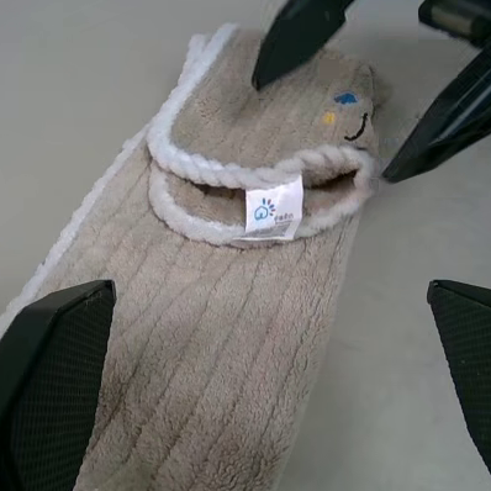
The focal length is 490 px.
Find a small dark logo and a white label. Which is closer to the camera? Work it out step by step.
Small dark logo: pixel (359, 132), depth: about 23.4 cm
White label: pixel (275, 212), depth: about 19.6 cm
Depths: 19.6 < 23.4
Answer: white label
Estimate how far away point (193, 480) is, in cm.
14.1
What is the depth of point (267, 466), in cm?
15.0
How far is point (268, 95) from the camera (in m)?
0.253
